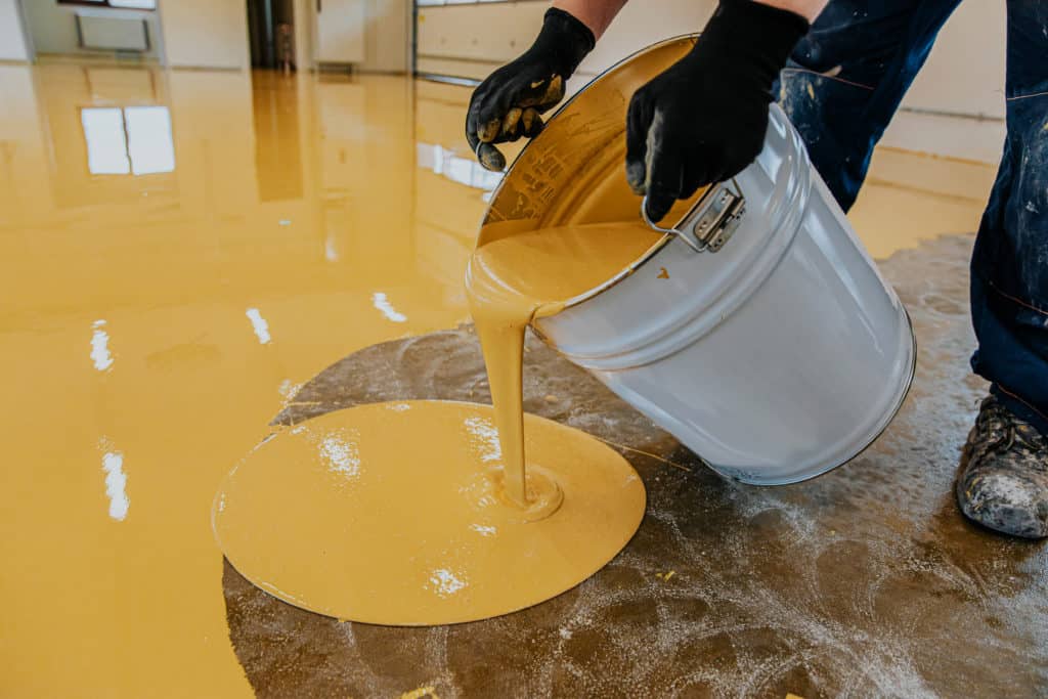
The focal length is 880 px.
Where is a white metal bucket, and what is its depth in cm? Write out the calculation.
Pixel: (727, 307)
Opposite edges: (543, 131), (871, 439)
Size in pixels = sqrt((871 - 543)^2 + (439 - 131)^2) = 450 px
Physical size ≈ 37.0 cm
Depth = focal length * physical size / size in pixels = 880 * 37.0 / 450 = 72.4 cm
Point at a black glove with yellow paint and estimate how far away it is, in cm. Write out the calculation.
Pixel: (526, 87)
Opposite edges: (474, 151), (578, 23)
Size in pixels = sqrt((578 - 474)^2 + (151 - 23)^2) = 165 px
Physical size ≈ 16.1 cm
Depth = focal length * physical size / size in pixels = 880 * 16.1 / 165 = 85.9 cm
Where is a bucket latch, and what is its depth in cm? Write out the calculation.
Pixel: (707, 218)
Opposite edges: (653, 229), (745, 204)
Size in pixels = sqrt((745 - 653)^2 + (229 - 204)^2) = 95 px
Physical size ≈ 7.0 cm
Depth = focal length * physical size / size in pixels = 880 * 7.0 / 95 = 64.8 cm
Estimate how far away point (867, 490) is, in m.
0.929
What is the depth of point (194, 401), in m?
0.995
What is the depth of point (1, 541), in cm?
76.9
